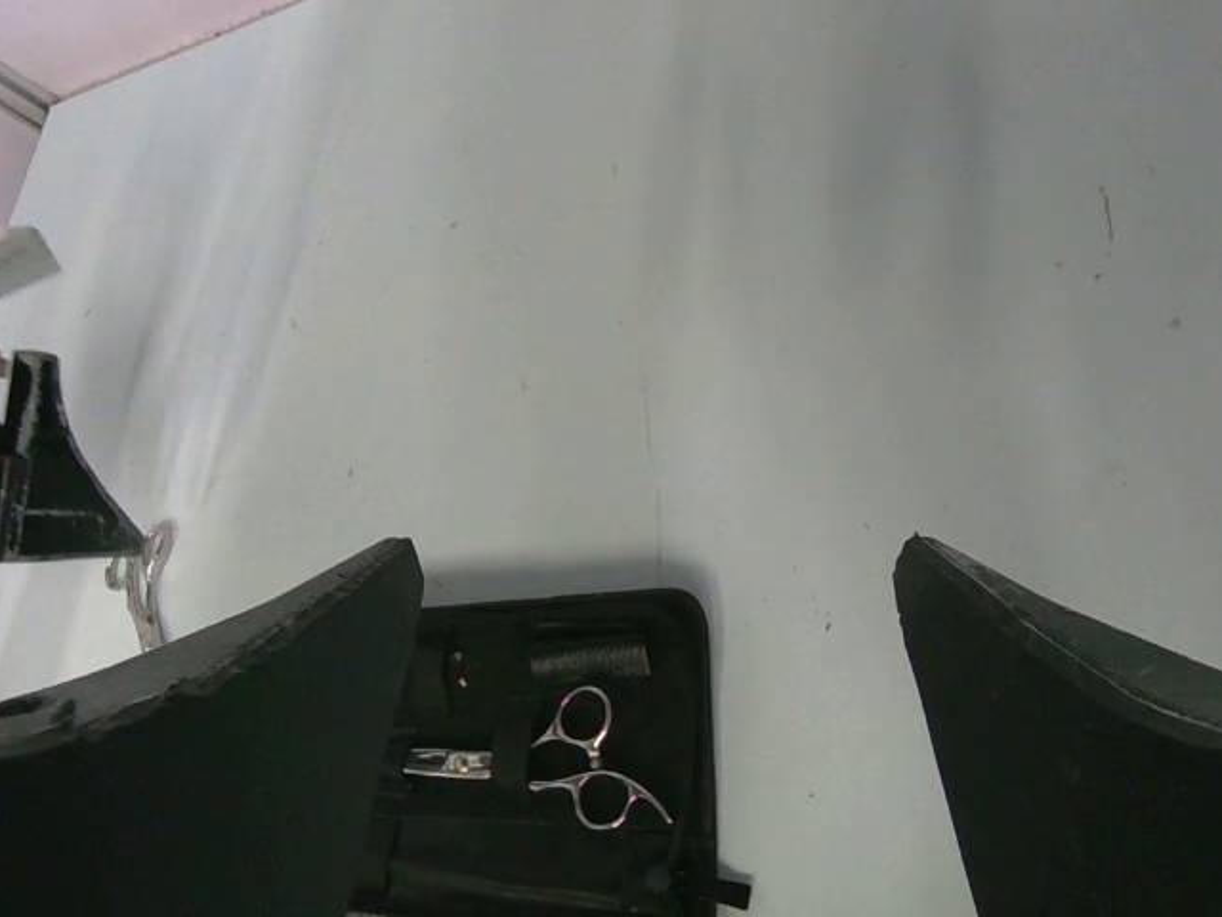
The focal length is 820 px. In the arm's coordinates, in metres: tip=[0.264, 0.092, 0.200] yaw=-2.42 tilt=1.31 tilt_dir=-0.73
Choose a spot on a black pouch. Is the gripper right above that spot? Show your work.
Black pouch: pixel (482, 845)
Going straight down, the gripper lands at: (873, 684)
Offset right in the picture: about -0.160 m
Offset up in the picture: about -0.056 m
Picture right, in the arm's axes = (cos(yaw), sin(yaw)) = (cos(-2.42), sin(-2.42)) = (-0.751, -0.661)
Picture up, in the arm's axes = (-sin(yaw), cos(yaw)) = (0.661, -0.751)
Move = offset right * picture right + offset up * picture up = -0.160 * (-0.751, -0.661) + (-0.056) * (0.661, -0.751) = (0.083, 0.148) m
New position = tip + move = (0.264, 0.092) + (0.083, 0.148) = (0.347, 0.240) m
Length of the move = sqrt(0.083^2 + 0.148^2) = 0.170 m
Lined up (within 0.02 m)? 0.170 >= 0.02, so no
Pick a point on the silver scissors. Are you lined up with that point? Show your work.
Silver scissors: pixel (430, 763)
Going straight down, the gripper lands at: (873, 684)
Offset right in the picture: about -0.192 m
Offset up in the picture: about -0.024 m
Picture right, in the arm's axes = (cos(yaw), sin(yaw)) = (cos(-2.42), sin(-2.42)) = (-0.751, -0.661)
Picture up, in the arm's axes = (-sin(yaw), cos(yaw)) = (0.661, -0.751)
Move = offset right * picture right + offset up * picture up = -0.192 * (-0.751, -0.661) + (-0.024) * (0.661, -0.751) = (0.128, 0.145) m
New position = tip + move = (0.264, 0.092) + (0.128, 0.145) = (0.392, 0.237) m
Length of the move = sqrt(0.128^2 + 0.145^2) = 0.193 m
Lined up (within 0.02 m)? 0.193 >= 0.02, so no
